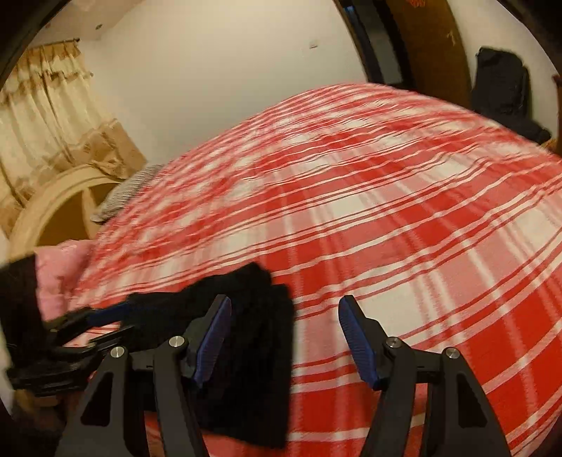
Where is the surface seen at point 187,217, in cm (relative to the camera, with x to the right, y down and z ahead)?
(-23.5, -5.8, 49.0)

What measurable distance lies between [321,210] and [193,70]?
2.342 meters

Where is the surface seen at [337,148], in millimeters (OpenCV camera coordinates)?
(114, -195, 416)

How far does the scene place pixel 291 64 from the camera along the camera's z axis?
5.403ft

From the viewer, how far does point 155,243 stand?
46.9 cm

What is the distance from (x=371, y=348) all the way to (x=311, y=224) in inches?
8.59

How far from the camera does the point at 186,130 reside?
1.941m

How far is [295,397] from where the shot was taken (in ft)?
0.425

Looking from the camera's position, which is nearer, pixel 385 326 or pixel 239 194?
pixel 385 326

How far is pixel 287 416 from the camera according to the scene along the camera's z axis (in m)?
0.119

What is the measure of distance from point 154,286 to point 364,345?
390 millimetres

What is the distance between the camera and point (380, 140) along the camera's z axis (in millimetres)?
377

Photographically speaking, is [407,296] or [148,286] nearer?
[407,296]

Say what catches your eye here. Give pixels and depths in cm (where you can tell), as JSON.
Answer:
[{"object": "bedspread", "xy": [386, 211], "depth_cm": 23.1}, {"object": "headboard", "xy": [52, 200]}, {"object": "pants", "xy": [253, 352]}, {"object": "pink pillow", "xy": [59, 271]}]

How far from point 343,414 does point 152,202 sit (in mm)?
913

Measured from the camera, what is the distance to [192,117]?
1868mm

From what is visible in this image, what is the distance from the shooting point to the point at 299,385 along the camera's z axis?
0.137 m

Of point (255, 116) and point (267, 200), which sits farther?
point (255, 116)
